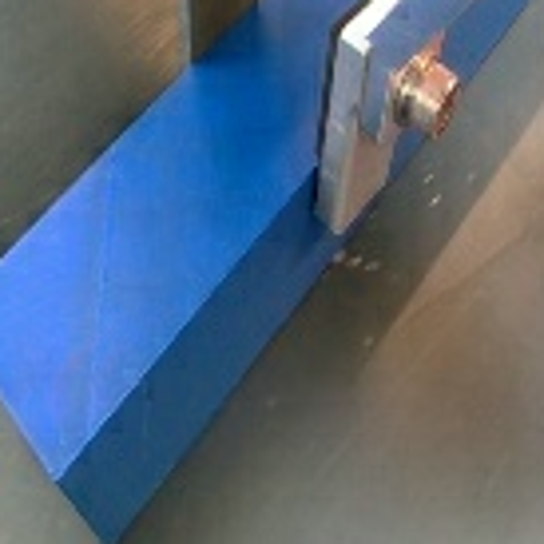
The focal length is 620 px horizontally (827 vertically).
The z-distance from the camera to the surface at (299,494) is 143 millimetres.
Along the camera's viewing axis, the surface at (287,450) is 147 millimetres out.
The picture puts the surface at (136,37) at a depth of 173 millimetres.
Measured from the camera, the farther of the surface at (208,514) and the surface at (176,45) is the surface at (176,45).
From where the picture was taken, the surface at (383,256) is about 168 millimetres away.
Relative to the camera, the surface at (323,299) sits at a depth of 163 millimetres.
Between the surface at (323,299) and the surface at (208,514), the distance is 50 millimetres.
